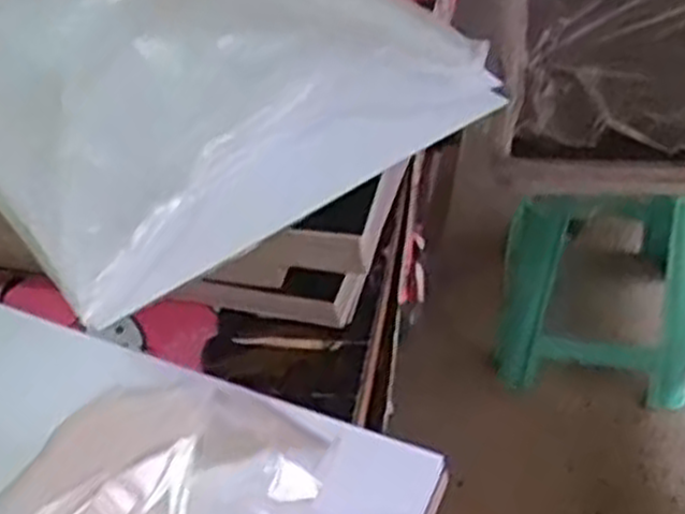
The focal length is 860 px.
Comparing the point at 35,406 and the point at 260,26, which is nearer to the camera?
the point at 35,406

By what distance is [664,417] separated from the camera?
5.785ft

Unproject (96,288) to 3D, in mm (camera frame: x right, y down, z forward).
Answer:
(-173, 22, 606)

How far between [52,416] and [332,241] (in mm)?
250

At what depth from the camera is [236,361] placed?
76.4cm

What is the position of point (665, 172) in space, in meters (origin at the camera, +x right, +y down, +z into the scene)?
(0.492, -0.130, 1.308)

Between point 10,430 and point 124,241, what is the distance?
0.158 m

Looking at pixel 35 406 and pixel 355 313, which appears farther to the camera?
pixel 355 313

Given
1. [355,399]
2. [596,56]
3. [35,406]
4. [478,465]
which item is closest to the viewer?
[35,406]

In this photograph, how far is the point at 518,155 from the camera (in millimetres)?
1325

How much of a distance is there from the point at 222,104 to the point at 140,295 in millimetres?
182

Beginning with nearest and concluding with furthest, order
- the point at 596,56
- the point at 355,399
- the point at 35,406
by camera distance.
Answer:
the point at 35,406, the point at 355,399, the point at 596,56

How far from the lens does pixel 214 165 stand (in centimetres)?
66.6

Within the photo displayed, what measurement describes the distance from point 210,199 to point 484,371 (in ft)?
4.222

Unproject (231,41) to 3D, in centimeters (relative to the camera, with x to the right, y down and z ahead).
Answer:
(-9.7, -18.9, 74.7)

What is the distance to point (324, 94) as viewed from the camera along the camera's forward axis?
0.720m

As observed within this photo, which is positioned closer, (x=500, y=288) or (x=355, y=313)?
(x=355, y=313)

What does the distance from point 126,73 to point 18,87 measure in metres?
0.107

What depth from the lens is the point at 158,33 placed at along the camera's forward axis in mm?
770

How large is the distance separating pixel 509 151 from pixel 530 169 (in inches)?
2.10

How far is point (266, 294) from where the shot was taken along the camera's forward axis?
773 mm

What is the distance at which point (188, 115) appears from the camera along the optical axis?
696mm

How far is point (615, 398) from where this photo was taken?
1811 mm
